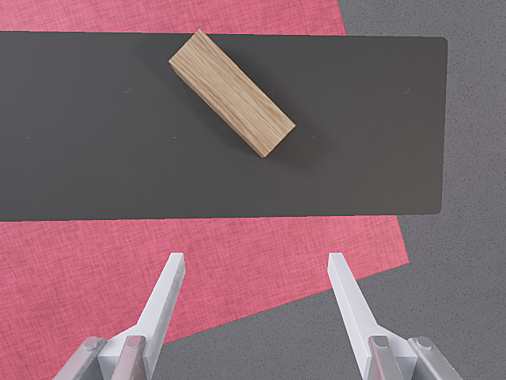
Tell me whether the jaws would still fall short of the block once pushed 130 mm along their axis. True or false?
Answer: True.
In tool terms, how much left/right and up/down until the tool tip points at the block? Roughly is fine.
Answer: Left: 26 mm, up: 60 mm.
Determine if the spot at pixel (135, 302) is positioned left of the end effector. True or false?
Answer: True.
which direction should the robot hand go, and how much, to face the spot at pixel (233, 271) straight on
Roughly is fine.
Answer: Left: 27 mm, down: 152 mm.
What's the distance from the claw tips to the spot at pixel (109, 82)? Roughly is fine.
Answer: About 311 mm.
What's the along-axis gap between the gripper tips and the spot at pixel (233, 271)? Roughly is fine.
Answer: About 186 mm.
